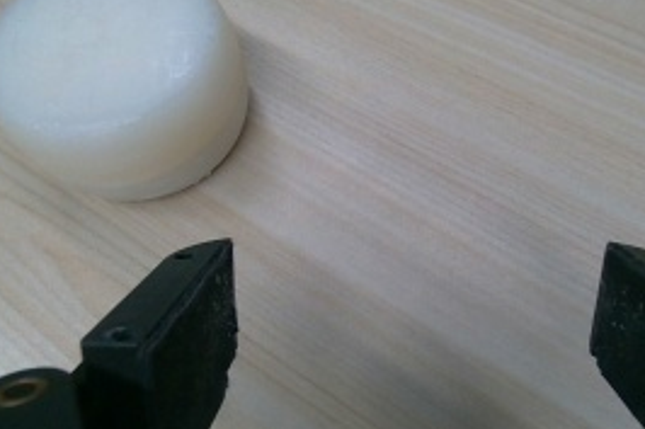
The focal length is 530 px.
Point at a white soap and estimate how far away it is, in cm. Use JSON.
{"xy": [115, 90], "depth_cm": 12.9}
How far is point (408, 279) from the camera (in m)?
0.14
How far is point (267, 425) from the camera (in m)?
0.13
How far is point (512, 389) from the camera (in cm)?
13.4
